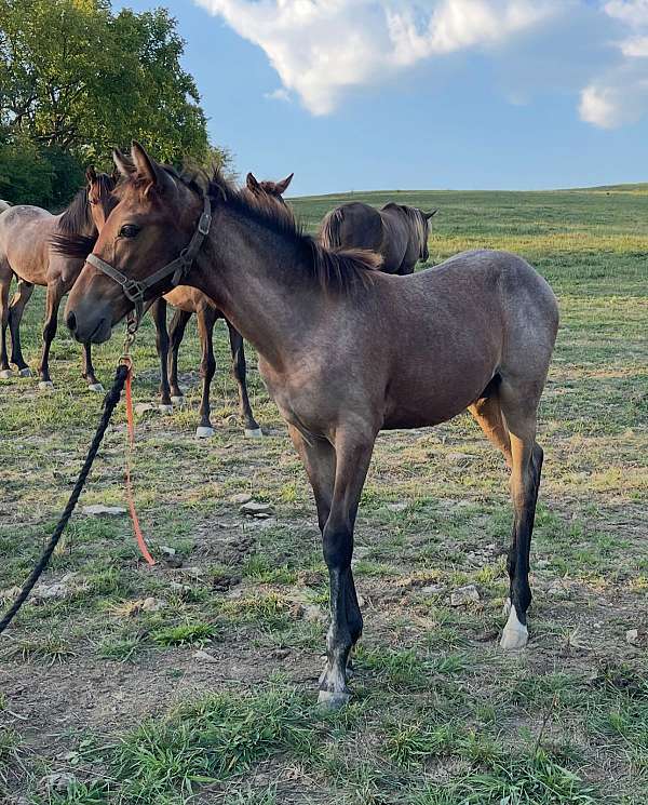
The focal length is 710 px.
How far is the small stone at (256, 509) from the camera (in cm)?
521.9
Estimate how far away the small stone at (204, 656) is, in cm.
344.7
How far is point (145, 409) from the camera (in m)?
7.87
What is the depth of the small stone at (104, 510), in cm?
521.1
